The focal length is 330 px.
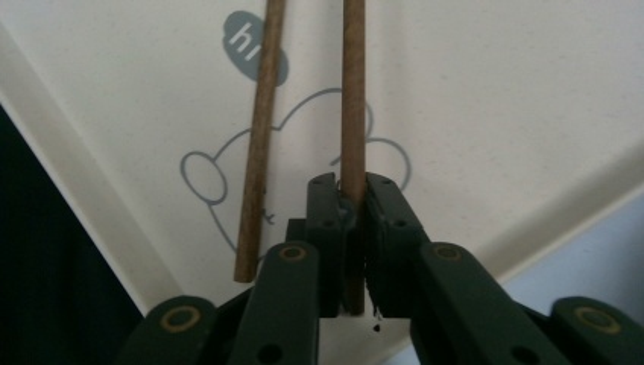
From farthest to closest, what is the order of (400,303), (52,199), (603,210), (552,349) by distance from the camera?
(52,199) → (603,210) → (400,303) → (552,349)

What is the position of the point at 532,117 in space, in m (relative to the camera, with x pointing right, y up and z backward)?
(0.072, 0.022, -0.112)

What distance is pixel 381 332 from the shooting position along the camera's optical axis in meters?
0.118

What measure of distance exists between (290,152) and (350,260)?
4.8 cm

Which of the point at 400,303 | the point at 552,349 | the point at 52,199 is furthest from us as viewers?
the point at 52,199

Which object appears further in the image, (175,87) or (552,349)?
(175,87)

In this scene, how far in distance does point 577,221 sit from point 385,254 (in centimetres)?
8.1

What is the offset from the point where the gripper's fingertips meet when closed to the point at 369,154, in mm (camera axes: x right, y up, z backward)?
(8, 18, -3)

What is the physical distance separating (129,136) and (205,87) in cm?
3.5

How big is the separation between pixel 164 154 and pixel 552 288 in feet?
0.485

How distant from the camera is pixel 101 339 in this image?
0.142 metres

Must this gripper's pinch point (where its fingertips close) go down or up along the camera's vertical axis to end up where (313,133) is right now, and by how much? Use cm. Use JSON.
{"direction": "up", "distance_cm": 2.6}

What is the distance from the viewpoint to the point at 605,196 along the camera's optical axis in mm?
110

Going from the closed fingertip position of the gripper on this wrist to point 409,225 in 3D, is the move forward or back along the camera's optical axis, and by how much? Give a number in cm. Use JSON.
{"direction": "back", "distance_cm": 3.6}

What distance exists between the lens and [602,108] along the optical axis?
110 millimetres

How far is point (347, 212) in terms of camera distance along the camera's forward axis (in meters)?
0.088

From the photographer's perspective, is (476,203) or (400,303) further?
(476,203)

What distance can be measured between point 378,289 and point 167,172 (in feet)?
0.291

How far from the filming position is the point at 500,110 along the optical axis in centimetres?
11.3

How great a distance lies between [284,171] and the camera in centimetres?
11.9

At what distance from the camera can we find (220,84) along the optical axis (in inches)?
4.72

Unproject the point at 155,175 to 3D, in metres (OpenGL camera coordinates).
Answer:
(-0.062, 0.003, -0.123)

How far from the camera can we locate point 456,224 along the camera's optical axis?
0.115 m

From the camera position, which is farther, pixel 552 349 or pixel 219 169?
pixel 219 169

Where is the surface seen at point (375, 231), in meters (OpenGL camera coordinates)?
(0.013, -0.012, -0.080)

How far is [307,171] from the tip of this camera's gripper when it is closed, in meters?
0.020

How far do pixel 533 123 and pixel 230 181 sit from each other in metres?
0.108
